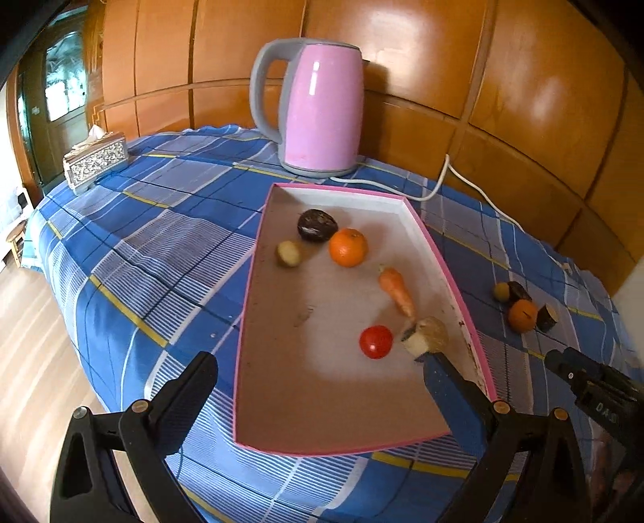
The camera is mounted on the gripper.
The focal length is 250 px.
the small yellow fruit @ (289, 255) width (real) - 2 cm
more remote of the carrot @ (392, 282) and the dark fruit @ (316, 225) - the dark fruit
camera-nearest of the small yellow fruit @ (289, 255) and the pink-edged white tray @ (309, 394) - the pink-edged white tray
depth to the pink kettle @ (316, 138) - 34 cm
